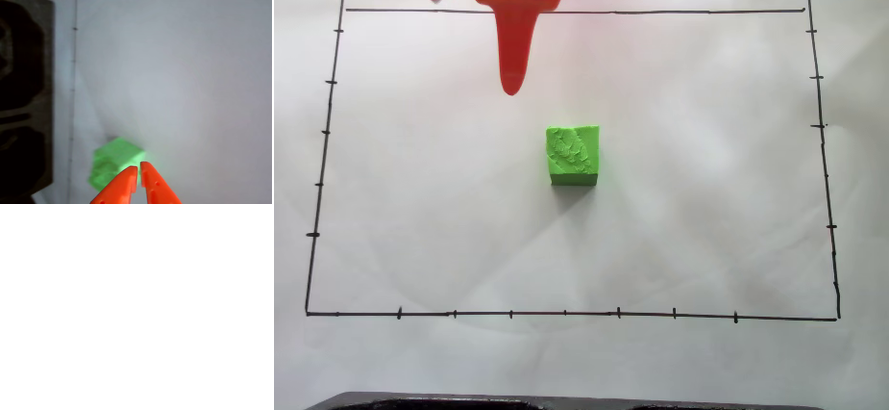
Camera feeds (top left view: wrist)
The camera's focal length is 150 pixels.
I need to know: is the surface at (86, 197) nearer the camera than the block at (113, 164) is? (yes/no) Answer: No.
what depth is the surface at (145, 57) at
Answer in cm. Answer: The surface at (145, 57) sits about 11.7 cm away.
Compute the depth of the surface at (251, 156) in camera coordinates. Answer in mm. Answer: Around 86 mm.
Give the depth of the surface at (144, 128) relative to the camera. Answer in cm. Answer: Looks like 12.7 cm.
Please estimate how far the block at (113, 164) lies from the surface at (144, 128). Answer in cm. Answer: I get 3.7 cm.
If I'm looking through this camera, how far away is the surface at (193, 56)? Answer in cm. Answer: The depth is 9.6 cm.
